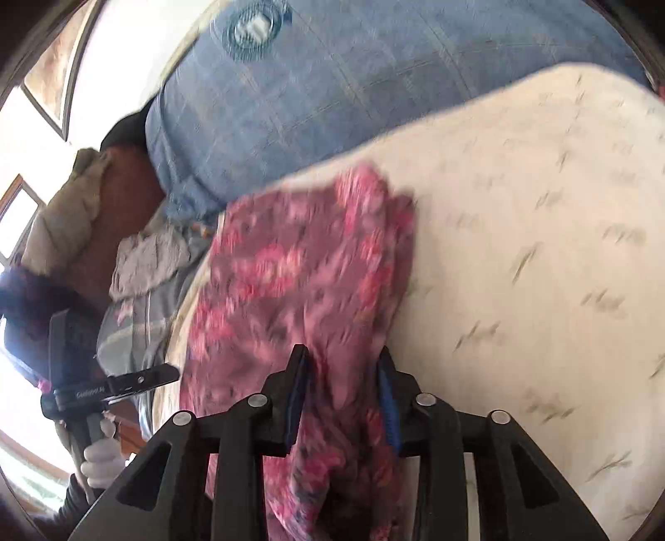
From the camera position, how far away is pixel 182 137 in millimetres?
450

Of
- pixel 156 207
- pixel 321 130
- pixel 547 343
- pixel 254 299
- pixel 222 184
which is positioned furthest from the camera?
pixel 156 207

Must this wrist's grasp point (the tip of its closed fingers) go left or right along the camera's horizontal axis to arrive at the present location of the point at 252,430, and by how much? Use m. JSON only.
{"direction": "left", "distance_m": 0.026}

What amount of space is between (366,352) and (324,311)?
3.4 cm

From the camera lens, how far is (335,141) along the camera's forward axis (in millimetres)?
368

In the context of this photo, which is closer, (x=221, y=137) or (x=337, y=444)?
(x=337, y=444)

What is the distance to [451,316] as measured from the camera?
128 mm

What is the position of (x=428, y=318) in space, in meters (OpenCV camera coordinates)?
(0.051, 0.020, 0.136)

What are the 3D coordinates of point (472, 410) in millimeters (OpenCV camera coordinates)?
(65, 61, 98)

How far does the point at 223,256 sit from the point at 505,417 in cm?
25.1

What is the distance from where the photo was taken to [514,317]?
0.105 metres

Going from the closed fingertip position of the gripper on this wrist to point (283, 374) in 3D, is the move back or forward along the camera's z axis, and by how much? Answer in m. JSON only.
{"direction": "back", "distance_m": 0.033}

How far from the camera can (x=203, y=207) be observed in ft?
1.752

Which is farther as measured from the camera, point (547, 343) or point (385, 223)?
point (385, 223)

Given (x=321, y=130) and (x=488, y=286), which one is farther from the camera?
(x=321, y=130)

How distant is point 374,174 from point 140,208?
772 mm

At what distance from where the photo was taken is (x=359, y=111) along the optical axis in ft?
1.031

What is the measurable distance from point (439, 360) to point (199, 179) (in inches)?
24.28

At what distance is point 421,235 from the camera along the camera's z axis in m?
0.169

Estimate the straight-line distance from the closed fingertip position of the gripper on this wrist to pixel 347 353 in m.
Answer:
0.021

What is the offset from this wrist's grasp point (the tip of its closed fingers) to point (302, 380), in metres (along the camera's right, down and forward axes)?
(-0.015, 0.003, -0.031)

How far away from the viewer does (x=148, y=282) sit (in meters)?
0.452

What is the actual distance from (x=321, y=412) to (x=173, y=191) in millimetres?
670

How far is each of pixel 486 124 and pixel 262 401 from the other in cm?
29.9

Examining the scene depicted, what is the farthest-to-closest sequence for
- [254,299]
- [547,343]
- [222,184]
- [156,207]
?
[156,207], [222,184], [254,299], [547,343]

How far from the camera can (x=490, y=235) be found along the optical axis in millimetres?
134

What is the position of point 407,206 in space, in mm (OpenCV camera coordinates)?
(52, -56, 178)
